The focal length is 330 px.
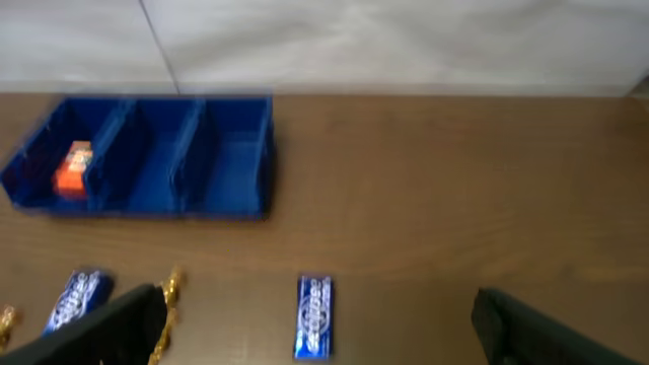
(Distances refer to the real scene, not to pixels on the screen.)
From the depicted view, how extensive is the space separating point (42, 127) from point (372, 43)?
0.463 metres

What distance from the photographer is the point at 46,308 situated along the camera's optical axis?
35.4cm

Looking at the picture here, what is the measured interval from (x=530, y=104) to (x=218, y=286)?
579 millimetres

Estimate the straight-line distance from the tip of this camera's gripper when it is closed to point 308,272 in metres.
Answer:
0.290

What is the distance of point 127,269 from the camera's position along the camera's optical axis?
1.254ft

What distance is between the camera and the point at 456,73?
1.804 ft

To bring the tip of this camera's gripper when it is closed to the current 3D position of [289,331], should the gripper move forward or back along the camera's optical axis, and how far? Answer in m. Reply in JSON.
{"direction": "forward", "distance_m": 0.240}

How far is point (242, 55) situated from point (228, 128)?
128mm

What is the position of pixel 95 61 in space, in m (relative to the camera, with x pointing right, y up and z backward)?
(-0.375, 0.206, -0.544)

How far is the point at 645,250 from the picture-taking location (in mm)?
398

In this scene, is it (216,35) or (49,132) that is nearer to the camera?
(49,132)

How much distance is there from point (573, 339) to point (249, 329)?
32.4cm

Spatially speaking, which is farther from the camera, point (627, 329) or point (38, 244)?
point (38, 244)

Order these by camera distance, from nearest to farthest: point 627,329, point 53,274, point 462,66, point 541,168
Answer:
point 627,329 → point 53,274 → point 541,168 → point 462,66

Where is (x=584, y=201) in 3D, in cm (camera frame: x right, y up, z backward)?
(35.4, -2.1, -44.5)

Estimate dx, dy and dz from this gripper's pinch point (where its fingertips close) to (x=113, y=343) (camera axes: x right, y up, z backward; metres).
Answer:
(-0.046, -0.004, 0.028)

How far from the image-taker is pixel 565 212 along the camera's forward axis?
17.08 inches

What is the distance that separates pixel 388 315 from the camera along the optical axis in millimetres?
349

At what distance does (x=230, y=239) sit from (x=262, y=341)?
0.127 m

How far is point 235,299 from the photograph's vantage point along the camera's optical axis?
36.0 centimetres

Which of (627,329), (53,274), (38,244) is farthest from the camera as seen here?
(38,244)

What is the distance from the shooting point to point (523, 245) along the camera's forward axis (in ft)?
1.319

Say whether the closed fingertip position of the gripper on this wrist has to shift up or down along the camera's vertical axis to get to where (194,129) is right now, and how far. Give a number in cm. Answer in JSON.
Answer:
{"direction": "up", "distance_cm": 10.0}

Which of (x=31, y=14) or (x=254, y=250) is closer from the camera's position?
(x=254, y=250)

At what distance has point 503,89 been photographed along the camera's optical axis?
576 mm

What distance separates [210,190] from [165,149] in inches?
4.51

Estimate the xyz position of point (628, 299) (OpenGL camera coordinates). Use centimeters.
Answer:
(33.4, -12.4, -36.1)
